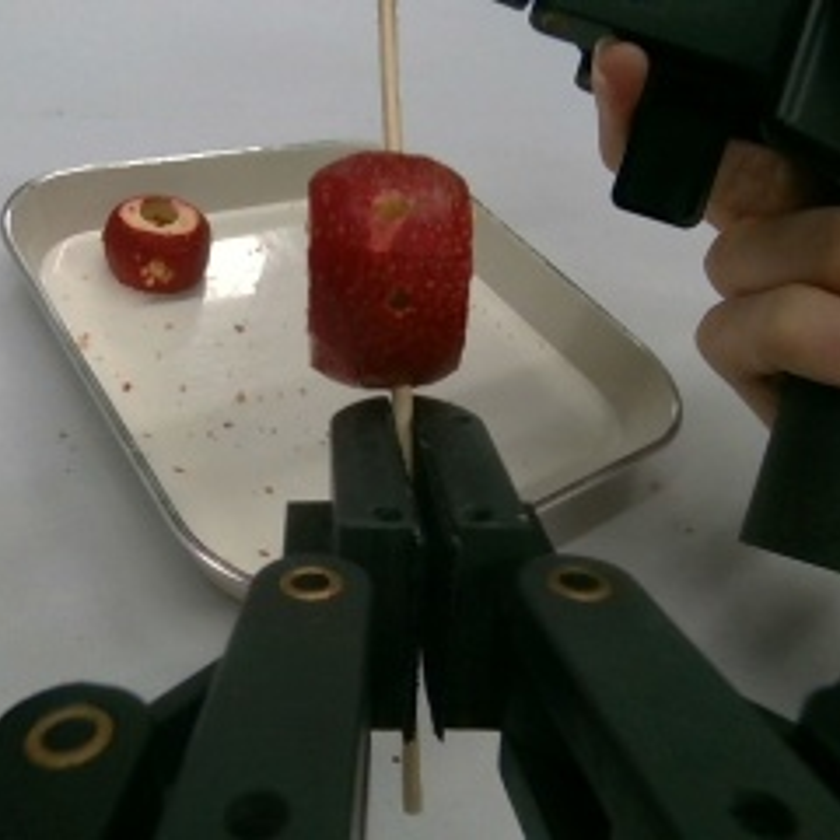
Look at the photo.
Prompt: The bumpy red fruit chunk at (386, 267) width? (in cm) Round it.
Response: Somewhere near 2 cm.

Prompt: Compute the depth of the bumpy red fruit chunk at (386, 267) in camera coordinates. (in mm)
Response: It's roughly 79 mm from the lens.

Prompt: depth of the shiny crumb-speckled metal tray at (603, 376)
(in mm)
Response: The depth is 227 mm.

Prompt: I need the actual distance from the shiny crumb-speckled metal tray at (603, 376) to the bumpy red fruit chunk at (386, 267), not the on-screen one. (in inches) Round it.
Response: 7 in or so.

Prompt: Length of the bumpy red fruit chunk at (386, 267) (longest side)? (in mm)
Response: 26 mm or so.

